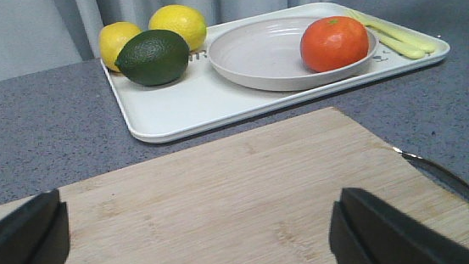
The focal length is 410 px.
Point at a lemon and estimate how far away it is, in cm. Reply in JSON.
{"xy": [183, 19], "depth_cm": 54.8}
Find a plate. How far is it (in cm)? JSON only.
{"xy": [257, 55], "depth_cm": 54.9}
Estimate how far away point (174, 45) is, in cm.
47.6
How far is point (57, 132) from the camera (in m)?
0.45
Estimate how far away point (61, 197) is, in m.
0.32
